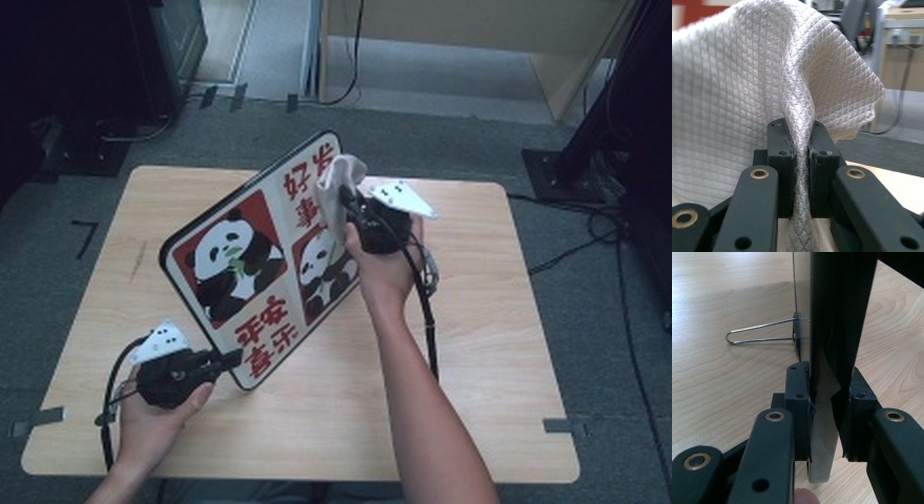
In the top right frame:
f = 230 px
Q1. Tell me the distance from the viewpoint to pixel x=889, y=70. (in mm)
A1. 1328 millimeters

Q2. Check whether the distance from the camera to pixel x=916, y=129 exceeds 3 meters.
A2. Nope

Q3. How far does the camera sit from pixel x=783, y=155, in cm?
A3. 7.7 centimeters

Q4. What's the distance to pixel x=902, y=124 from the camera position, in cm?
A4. 162.9 centimeters

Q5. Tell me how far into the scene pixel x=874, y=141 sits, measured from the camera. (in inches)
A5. 58.6 inches

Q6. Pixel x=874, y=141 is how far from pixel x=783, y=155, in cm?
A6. 149.3 centimeters

